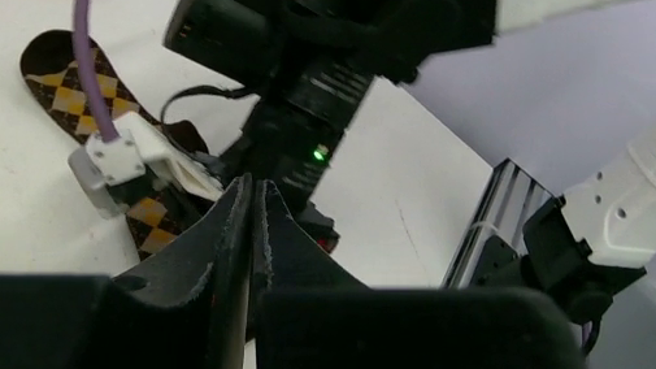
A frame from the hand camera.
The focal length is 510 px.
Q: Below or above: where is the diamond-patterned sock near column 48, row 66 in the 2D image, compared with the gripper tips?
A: In the 2D image, the diamond-patterned sock near column 48, row 66 is above the gripper tips.
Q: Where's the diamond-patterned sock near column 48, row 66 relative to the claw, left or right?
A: Left for the diamond-patterned sock near column 48, row 66.
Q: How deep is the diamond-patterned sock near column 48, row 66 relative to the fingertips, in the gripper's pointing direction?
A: Looks like 22.7 cm.
